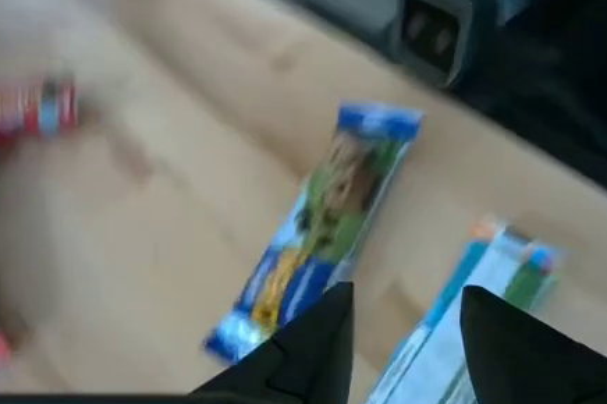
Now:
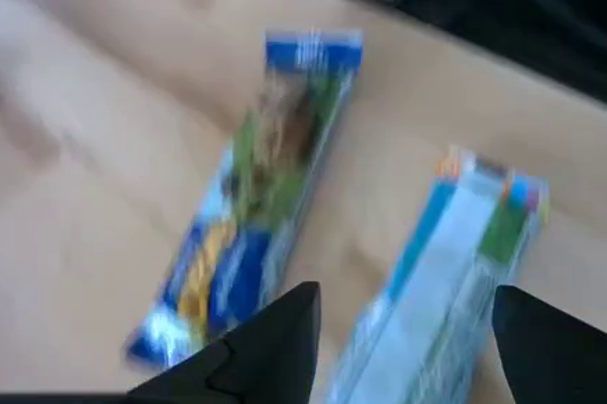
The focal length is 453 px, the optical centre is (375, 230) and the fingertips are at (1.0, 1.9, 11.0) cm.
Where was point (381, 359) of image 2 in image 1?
[416, 373]
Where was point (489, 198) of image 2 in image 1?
[514, 260]
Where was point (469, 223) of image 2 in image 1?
[496, 278]
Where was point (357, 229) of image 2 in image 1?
[401, 272]
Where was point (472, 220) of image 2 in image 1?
[498, 276]
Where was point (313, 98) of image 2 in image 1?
[376, 159]
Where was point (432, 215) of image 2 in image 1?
[466, 268]
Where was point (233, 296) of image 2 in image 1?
[299, 309]
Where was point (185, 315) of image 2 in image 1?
[258, 322]
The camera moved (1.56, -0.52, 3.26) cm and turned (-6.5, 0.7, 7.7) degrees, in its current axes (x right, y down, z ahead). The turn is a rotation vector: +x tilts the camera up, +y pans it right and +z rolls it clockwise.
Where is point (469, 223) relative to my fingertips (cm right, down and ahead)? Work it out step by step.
Same point in image 1: (496, 278)
Lens distortion: small
Corrected for the turn = (496, 278) rotated by (6.5, -0.7, -7.7) degrees = (492, 210)
Shift in x = 492 - 469 = 23 px
Pixels from centre = 492 - 375 = 117 px
Depth = (focal length * move right - pixels from centre * move ahead) / shift = (453 * 1.56 - 117 * 3.26) / 23 = (706.68 - 381.42) / 23 = 325.26 / 23 = 14.1 cm
Right of the camera = (x - centre x) * depth / focal length = (469 - 375) * 14.1 / 453 = 2.9 cm
Down from the camera = (y - centre y) * depth / focal length = (223 - 230) * 14.1 / 453 = -0.2 cm
Offset = (right, down, depth) - fingertips = (2.9, -0.2, 14.1) - (1.0, 1.9, 11.0) = (1.9, -2.1, 3.1) cm
Between the fingers? no
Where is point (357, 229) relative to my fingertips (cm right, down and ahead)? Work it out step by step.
Same point in image 1: (401, 272)
Lens distortion: small
Corrected for the turn = (401, 272) rotated by (6.5, -0.7, -7.7) degrees = (397, 217)
Shift in x = 397 - 357 = 40 px
Pixels from centre = 397 - 375 = 22 px
Depth = (focal length * move right - pixels from centre * move ahead) / shift = (453 * 1.56 - 22 * 3.26) / 40 = (706.68 - 71.72) / 40 = 634.96 / 40 = 15.9 cm
Right of the camera = (x - centre x) * depth / focal length = (357 - 375) * 15.9 / 453 = -0.6 cm
Down from the camera = (y - centre y) * depth / focal length = (229 - 230) * 15.9 / 453 = 0.0 cm
Offset = (right, down, depth) - fingertips = (-0.6, 0.0, 15.9) - (1.0, 1.9, 11.0) = (-1.6, -1.9, 4.9) cm
Between the fingers? no
